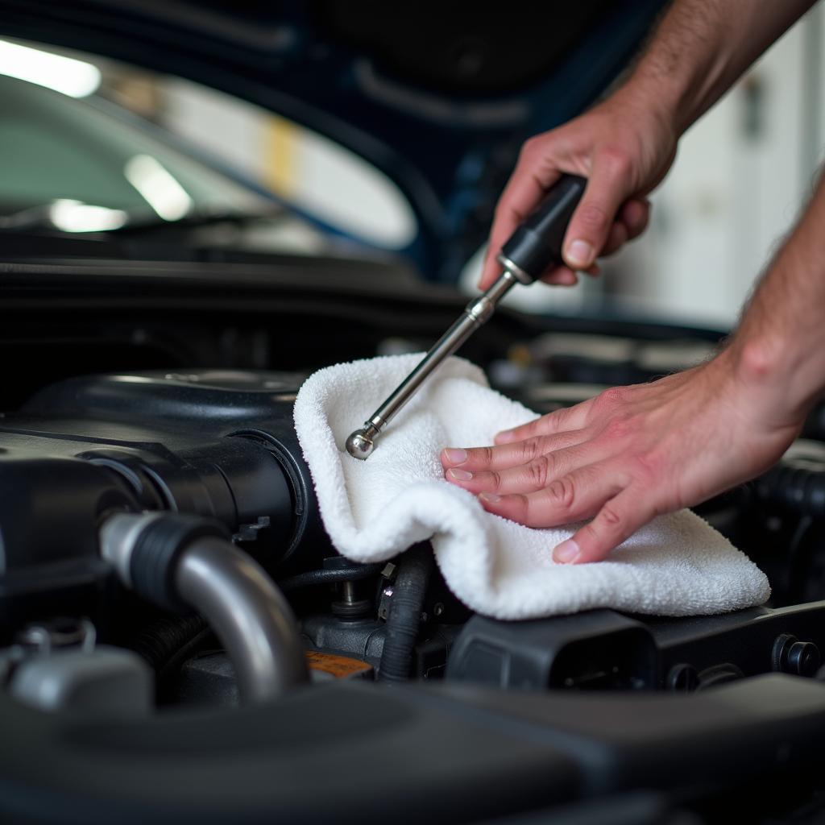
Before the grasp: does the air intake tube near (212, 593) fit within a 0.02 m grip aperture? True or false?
false
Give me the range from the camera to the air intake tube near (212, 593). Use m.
The photo places the air intake tube near (212, 593) at a depth of 0.674 m.
